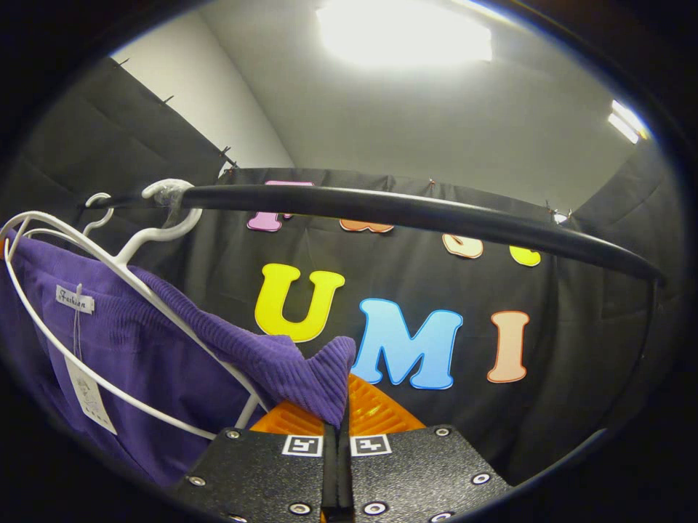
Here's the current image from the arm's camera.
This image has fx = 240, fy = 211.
Input: which is nearer, the black rail at (422, 212) or pixel (291, 150)
Answer in a sentence.
Output: Of the black rail at (422, 212) and pixel (291, 150), the lower depth value goes to the black rail at (422, 212).
Input: which is nearer, the purple garment at (161, 341) or pixel (396, 189)
Answer in a sentence.
Output: Of the purple garment at (161, 341) and pixel (396, 189), the lower depth value goes to the purple garment at (161, 341).
Input: which is nearer, pixel (288, 232) or pixel (446, 309)
Answer in a sentence.
Output: Of pixel (288, 232) and pixel (446, 309), the lower depth value goes to pixel (446, 309).
Input: which is nearer, pixel (445, 208) or pixel (475, 309)
Answer in a sentence.
Output: Of pixel (445, 208) and pixel (475, 309), the lower depth value goes to pixel (445, 208).
Input: How far does the purple garment at (161, 341) sit from the black rail at (422, 212)? Answer in a sentence.
Output: The distance of the black rail at (422, 212) from the purple garment at (161, 341) is about 21 centimeters.
Input: Pixel (294, 438): more than 3 centimeters from the lens or not?
Output: yes
